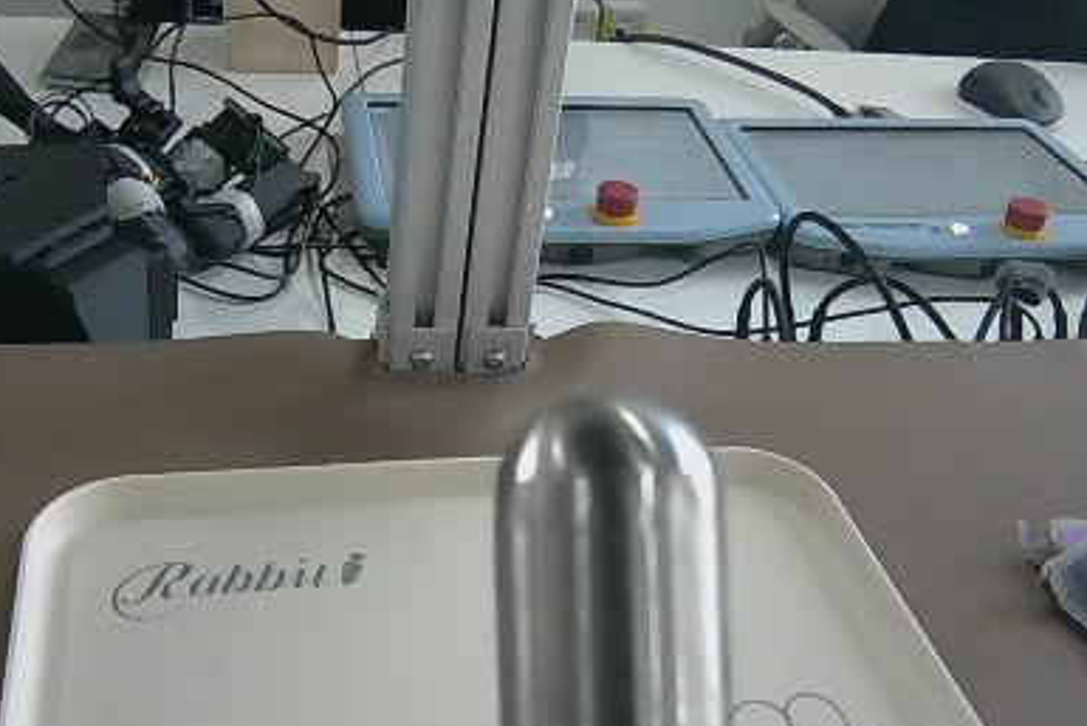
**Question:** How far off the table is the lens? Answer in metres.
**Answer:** 0.33 m

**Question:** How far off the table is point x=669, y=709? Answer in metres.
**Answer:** 0.26 m

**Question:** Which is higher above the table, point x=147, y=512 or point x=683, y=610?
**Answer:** Point x=683, y=610

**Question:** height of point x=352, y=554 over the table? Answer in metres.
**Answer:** 0.00 m

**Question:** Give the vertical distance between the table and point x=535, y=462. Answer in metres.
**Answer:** 0.27 m

